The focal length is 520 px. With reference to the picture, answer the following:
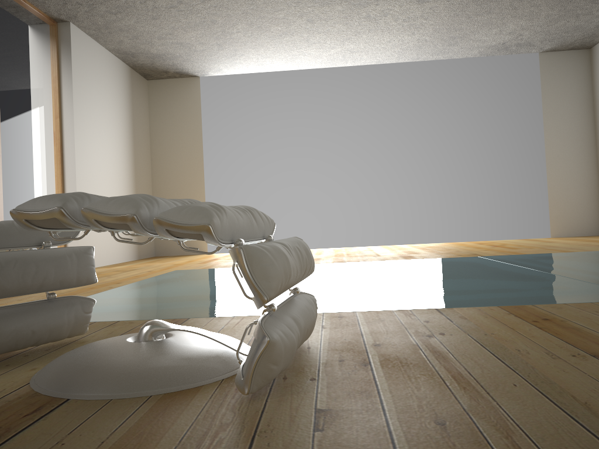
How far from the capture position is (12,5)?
4.43 meters

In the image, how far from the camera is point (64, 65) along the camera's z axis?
510cm

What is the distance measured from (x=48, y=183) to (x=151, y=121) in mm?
2548

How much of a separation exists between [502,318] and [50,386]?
1.31m

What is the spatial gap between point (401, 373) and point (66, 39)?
5124 millimetres

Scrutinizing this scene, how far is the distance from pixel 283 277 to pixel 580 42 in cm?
689

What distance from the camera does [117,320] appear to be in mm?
2020

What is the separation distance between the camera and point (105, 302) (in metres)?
2.56

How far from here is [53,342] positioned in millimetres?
1647

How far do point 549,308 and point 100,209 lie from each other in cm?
151

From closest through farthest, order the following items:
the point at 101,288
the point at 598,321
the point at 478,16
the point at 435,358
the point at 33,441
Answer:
the point at 33,441, the point at 435,358, the point at 598,321, the point at 101,288, the point at 478,16

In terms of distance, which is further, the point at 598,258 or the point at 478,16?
the point at 478,16

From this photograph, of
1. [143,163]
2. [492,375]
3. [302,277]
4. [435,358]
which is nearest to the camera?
[492,375]

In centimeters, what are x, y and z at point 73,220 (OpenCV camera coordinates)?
(-48, 2, 110)

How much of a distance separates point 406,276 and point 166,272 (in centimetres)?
210

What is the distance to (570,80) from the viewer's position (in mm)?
6813

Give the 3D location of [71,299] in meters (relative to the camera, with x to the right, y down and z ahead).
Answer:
(-0.72, 0.29, 1.64)

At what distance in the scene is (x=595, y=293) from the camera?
207cm

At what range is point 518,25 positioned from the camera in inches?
229

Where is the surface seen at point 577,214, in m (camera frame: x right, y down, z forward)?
(3.63, 0.07, 6.76)

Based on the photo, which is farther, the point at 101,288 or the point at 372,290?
the point at 101,288

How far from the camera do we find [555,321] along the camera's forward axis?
158 centimetres

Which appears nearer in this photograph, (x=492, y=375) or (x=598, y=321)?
(x=492, y=375)
